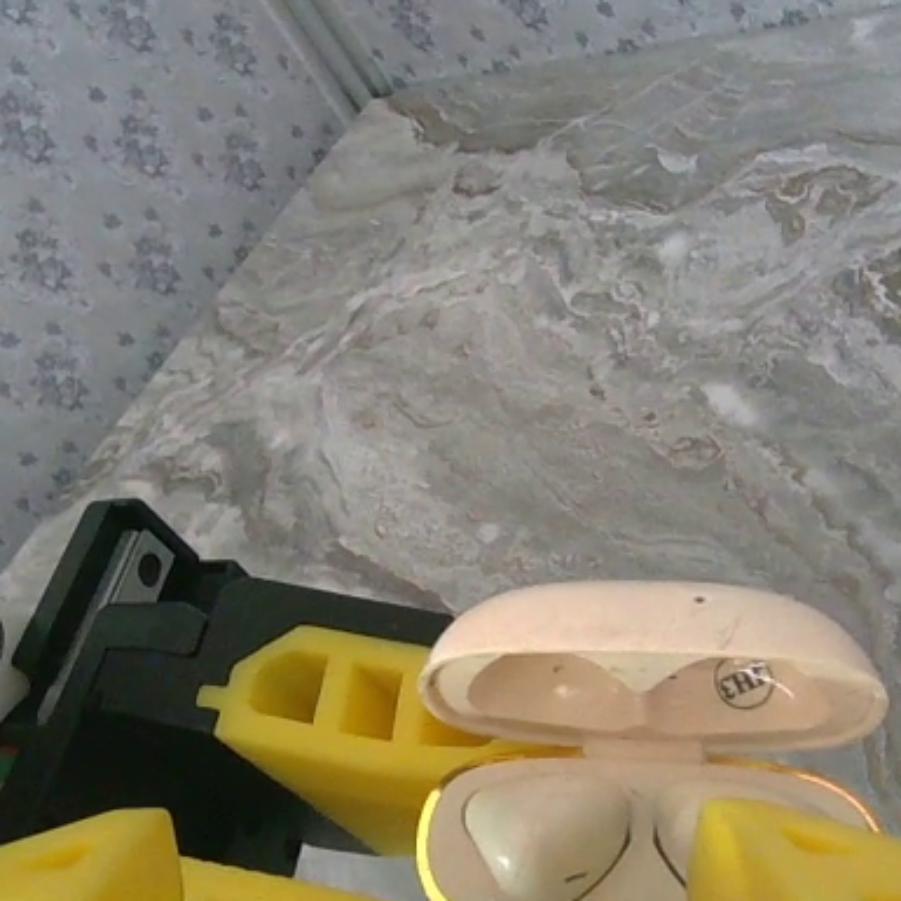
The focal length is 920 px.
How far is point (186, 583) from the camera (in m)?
0.17
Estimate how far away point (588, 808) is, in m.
0.10
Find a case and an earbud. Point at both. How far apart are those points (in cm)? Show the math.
Case: pixel (656, 682), depth ≈ 10.4 cm
Earbud: pixel (548, 834), depth ≈ 10.4 cm
Gap across the image ≈ 2.1 cm
Depth gap = 10.4 − 10.4 = 0.0 cm
Total distance = √(gap across the image² + depth gap²) = √(2.1² + 0.0²) = 2.1 cm
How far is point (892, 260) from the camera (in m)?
0.37
